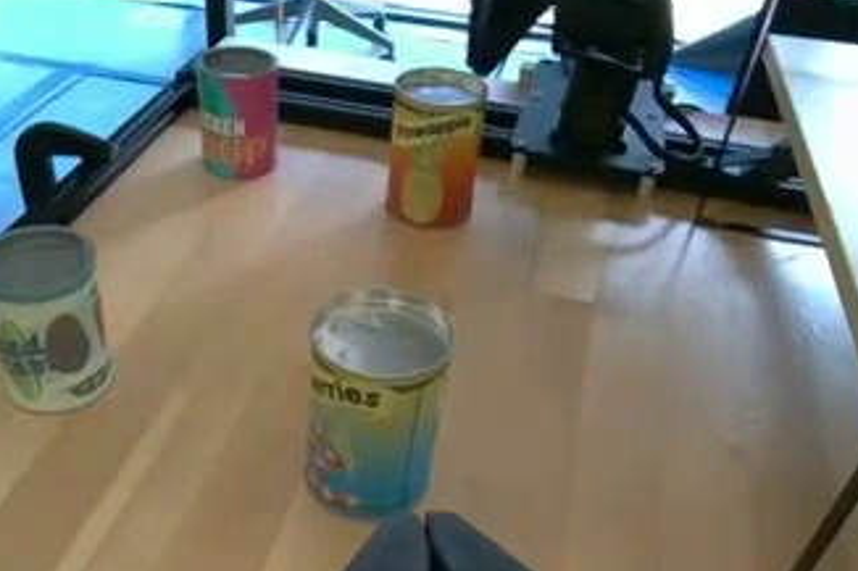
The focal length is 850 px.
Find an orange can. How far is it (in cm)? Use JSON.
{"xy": [430, 161], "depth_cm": 62.3}
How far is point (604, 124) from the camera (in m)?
0.71
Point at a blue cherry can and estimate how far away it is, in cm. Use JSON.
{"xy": [377, 330], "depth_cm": 40.3}
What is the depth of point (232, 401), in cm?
50.4
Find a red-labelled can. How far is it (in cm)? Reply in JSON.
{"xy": [238, 67], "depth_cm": 66.1}
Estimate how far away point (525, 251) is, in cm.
63.9
